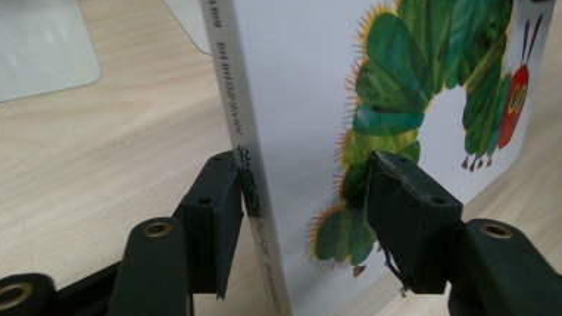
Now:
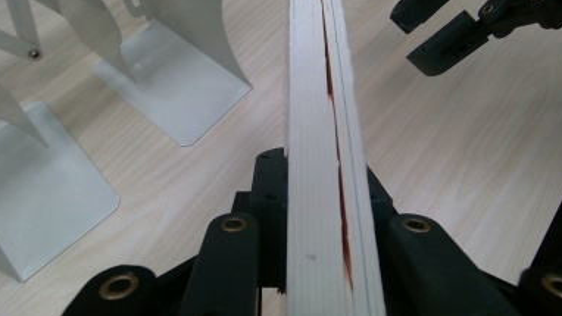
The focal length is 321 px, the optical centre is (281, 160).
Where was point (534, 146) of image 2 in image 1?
out of view
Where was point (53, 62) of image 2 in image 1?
out of view
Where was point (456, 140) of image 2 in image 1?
[522, 162]
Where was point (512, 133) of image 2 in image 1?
out of view
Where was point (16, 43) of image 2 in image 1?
out of view
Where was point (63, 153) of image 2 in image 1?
[58, 8]
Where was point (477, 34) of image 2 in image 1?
moved
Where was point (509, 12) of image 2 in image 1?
moved
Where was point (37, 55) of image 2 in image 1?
out of view
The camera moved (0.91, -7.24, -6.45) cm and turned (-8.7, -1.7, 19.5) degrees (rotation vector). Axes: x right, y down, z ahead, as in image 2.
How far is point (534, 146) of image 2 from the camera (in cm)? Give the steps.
Match in image 1: out of view, so can't triangulate
Depth by eye: about 27.6 cm
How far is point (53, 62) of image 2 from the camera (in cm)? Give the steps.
Match in image 1: out of view, so can't triangulate
Depth by eye: about 30.8 cm
